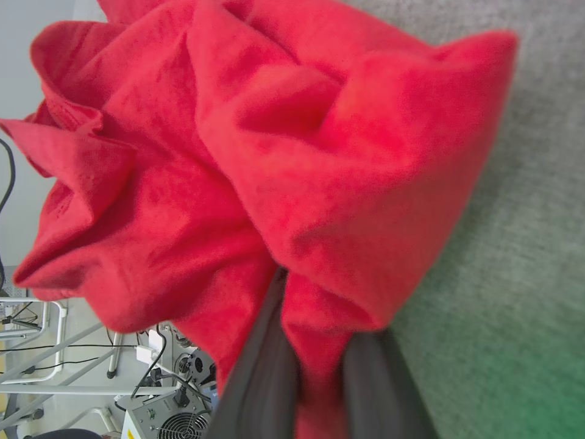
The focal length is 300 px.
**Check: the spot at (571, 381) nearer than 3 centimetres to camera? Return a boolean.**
false

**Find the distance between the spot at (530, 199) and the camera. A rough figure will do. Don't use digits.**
six centimetres

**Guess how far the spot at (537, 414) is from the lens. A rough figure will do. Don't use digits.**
seven centimetres

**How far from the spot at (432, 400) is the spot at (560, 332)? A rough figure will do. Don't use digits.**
four centimetres

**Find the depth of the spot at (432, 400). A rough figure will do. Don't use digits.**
nine centimetres

